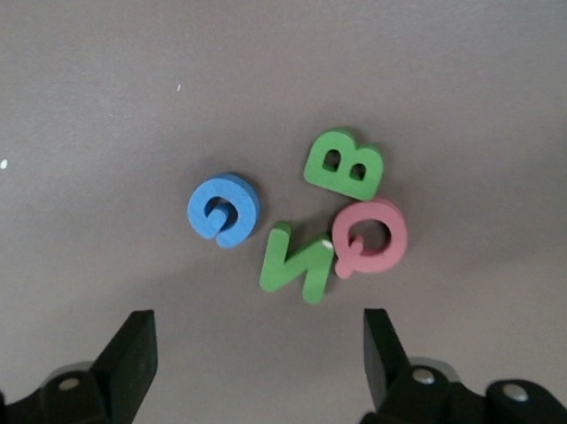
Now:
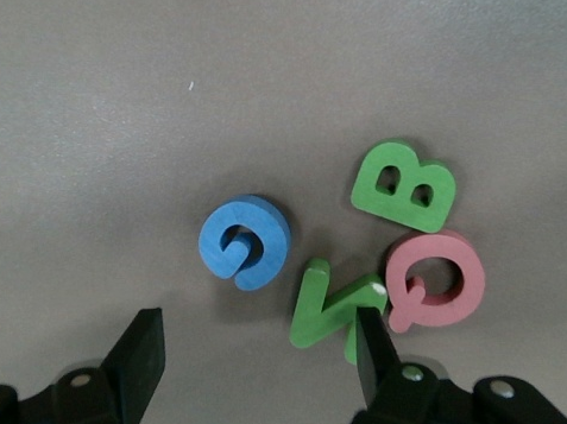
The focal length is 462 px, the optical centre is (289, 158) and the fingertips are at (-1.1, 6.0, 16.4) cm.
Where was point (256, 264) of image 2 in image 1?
[232, 227]
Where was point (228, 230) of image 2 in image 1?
[210, 201]
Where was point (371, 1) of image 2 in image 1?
[317, 21]
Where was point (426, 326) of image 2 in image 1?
[364, 272]
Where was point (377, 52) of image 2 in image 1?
[323, 61]
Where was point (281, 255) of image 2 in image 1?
[251, 220]
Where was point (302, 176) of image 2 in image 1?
[267, 157]
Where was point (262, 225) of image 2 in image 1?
[236, 196]
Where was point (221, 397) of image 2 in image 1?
[209, 333]
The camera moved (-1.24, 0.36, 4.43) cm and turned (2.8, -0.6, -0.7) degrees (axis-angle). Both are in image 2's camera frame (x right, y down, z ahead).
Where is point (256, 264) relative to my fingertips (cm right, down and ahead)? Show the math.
Match in image 1: (232, 227)
Lens distortion: small
Without the rotation = (232, 227) rotated by (-2.8, 0.6, 0.7) degrees = (235, 249)
Shift in x = 235 - 256 = -21 px
Pixels from centre = 235 - 289 = -54 px
Depth = (focal length × move right - pixels from centre × move ahead) / shift = (462 × (-1.24) - (-54) × 4.43) / (-21) = (-572.88 - (-239.22)) / (-21) = -333.66 / (-21) = 15.9 cm
Right of the camera = (x - centre x) × depth / focal length = (256 - 289) × 15.9 / 462 = -1.1 cm
Down from the camera = (y - centre y) × depth / focal length = (264 - 158) × 15.9 / 462 = 3.6 cm
Offset = (right, down, depth) - fingertips = (-1.1, 3.6, 15.9) - (-1.1, 6.0, 16.4) = (0.0, -2.4, -0.5) cm
Between the fingers? no
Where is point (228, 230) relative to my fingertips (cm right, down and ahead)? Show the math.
Match in image 1: (210, 201)
Lens distortion: small
Without the rotation = (210, 201) rotated by (-2.8, 0.6, 0.7) degrees = (214, 223)
Shift in x = 214 - 228 = -14 px
Pixels from centre = 214 - 289 = -75 px
Depth = (focal length × move right - pixels from centre × move ahead) / shift = (462 × (-1.24) - (-75) × 4.43) / (-14) = (-572.88 - (-332.25)) / (-14) = -240.63 / (-14) = 17.2 cm
Right of the camera = (x - centre x) × depth / focal length = (228 - 289) × 17.2 / 462 = -2.3 cm
Down from the camera = (y - centre y) × depth / focal length = (230 - 158) × 17.2 / 462 = 2.7 cm
Offset = (right, down, depth) - fingertips = (-2.3, 2.7, 17.2) - (-1.1, 6.0, 16.4) = (-1.2, -3.3, 0.8) cm
Between the fingers? no
